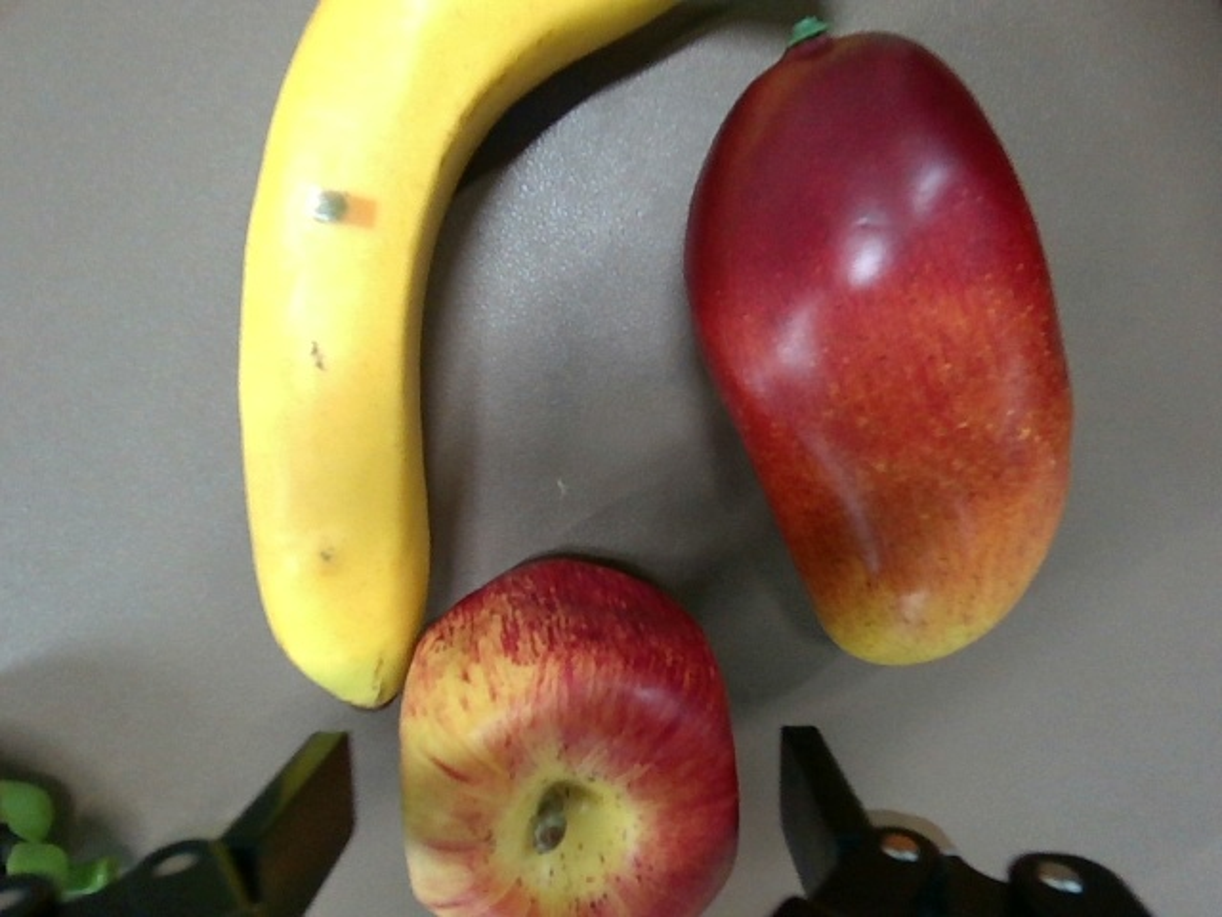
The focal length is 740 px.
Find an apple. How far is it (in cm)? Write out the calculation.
Pixel: (571, 744)
Edge pixels: (400, 736), (732, 736)
Apparent span = 732 − 400 = 332 px
Actual span ≈ 6.1 cm
Depth = focal length × actual span / apparent span = 740 × 6.1 / 332 = 13.6 cm
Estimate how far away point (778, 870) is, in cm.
19.9
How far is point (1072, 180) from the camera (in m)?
0.167
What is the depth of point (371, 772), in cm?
18.7
